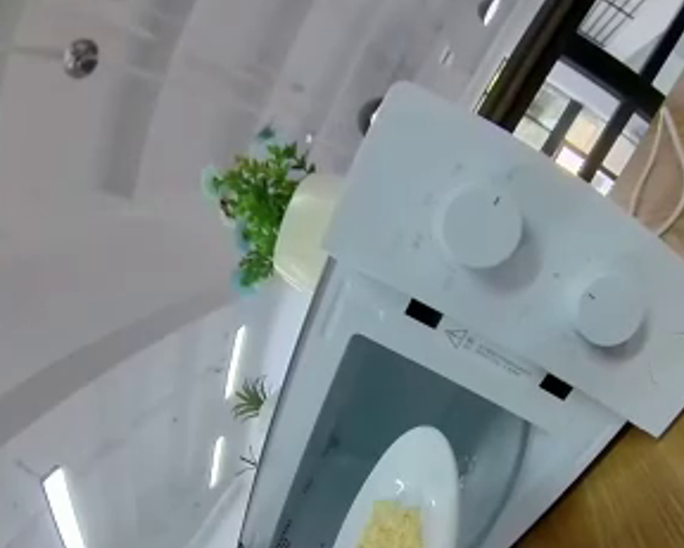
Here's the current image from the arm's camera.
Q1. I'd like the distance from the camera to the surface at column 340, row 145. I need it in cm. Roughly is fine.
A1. Estimated at 520 centimetres.

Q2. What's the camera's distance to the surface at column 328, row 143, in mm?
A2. The depth is 4997 millimetres.

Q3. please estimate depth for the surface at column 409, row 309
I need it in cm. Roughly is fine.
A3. 22 centimetres or so.

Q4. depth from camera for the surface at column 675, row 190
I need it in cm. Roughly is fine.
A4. Looks like 31 centimetres.

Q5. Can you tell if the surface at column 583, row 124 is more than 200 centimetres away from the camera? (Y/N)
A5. Y

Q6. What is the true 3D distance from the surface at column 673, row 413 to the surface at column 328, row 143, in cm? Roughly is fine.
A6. Looks like 518 centimetres.

